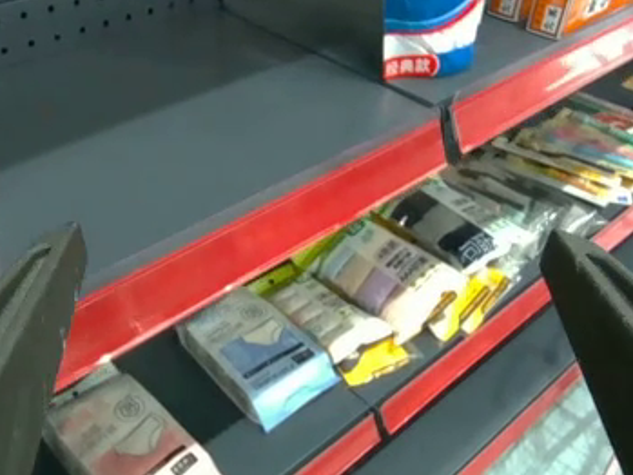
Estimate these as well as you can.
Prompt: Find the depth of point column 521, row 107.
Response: 0.539 metres.

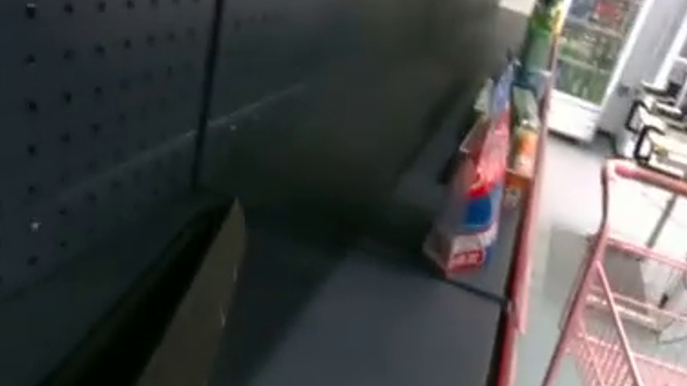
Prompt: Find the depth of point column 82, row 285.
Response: 0.392 metres.

